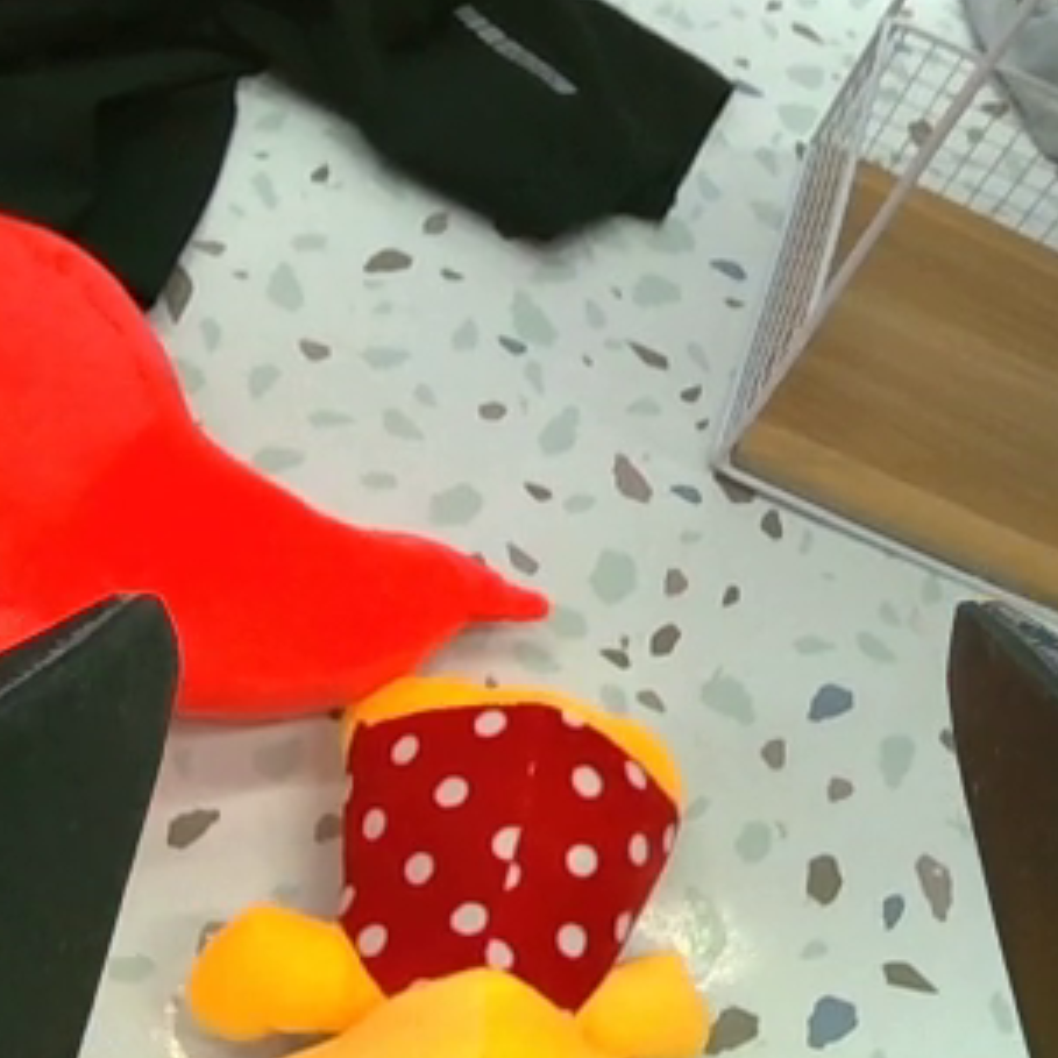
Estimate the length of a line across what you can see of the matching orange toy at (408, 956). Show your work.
Real size ≈ 12.1 cm
Edge pixels: (200, 956), (679, 956)
Apparent size = 679 − 200 = 479 px
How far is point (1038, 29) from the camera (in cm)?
70.6
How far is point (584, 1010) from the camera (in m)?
0.33
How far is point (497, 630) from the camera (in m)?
0.44
